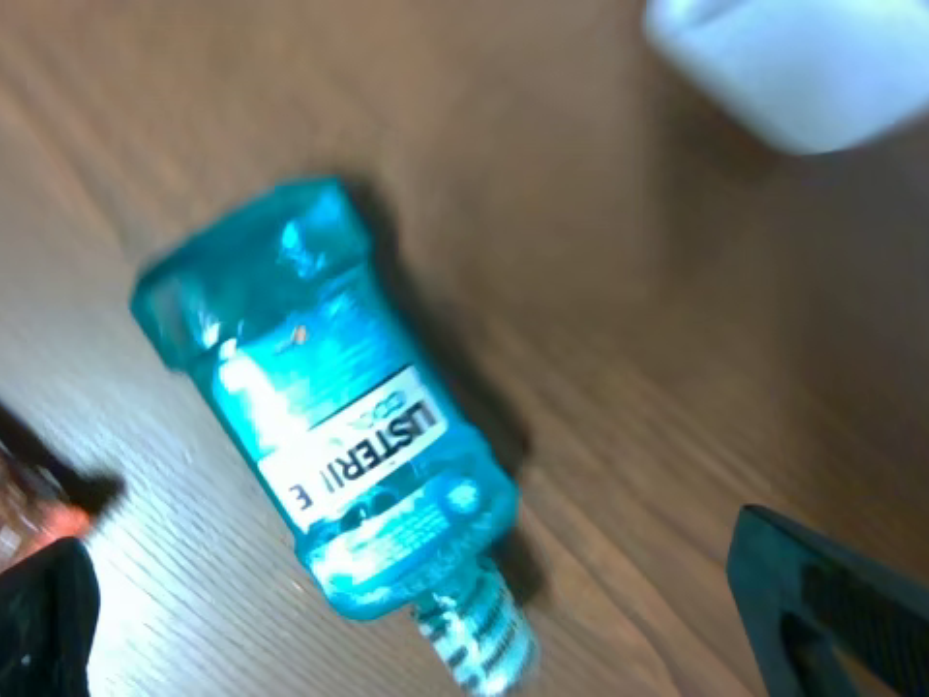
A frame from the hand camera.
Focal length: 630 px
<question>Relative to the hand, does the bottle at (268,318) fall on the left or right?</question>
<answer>left</answer>
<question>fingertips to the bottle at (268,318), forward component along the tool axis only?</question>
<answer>roughly 10.7 cm</answer>
